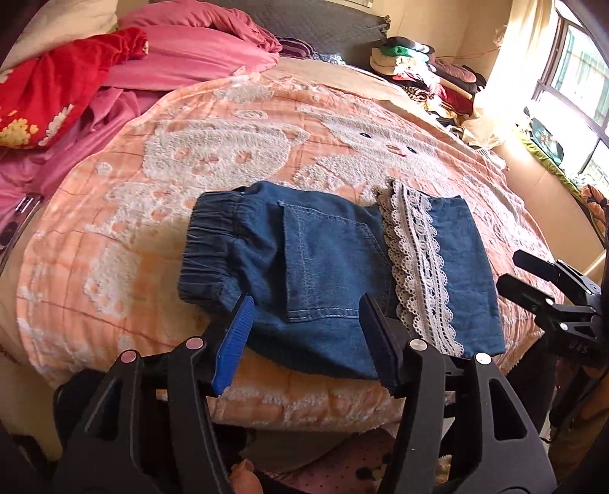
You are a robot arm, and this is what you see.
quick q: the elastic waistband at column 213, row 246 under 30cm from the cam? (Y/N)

Y

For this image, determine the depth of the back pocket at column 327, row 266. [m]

~0.179m

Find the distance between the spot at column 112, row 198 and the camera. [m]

~0.206m

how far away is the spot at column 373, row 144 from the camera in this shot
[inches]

~16.1in

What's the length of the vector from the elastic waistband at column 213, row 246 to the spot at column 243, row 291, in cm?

~3.6cm

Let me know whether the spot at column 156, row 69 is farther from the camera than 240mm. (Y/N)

Y

